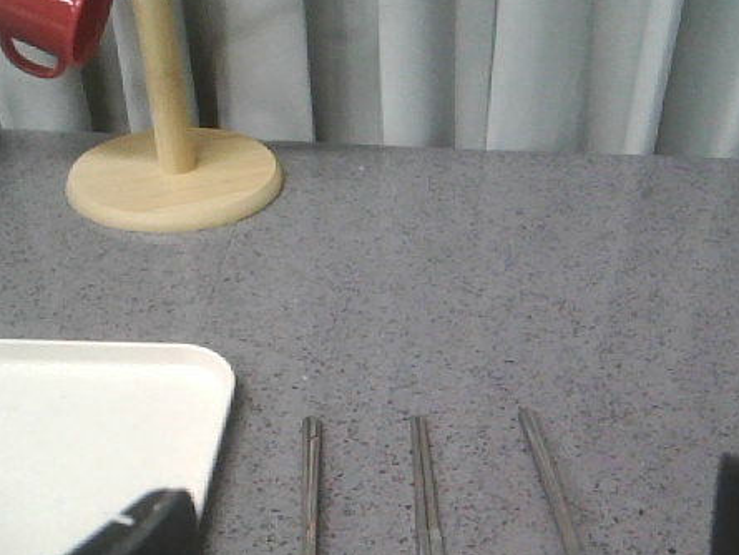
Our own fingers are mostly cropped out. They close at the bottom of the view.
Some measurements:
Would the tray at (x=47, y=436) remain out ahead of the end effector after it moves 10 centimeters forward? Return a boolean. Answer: True
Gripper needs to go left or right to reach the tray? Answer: left
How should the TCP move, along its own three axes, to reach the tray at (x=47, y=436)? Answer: 19.5 centimeters left, 11.9 centimeters down, 24.8 centimeters forward
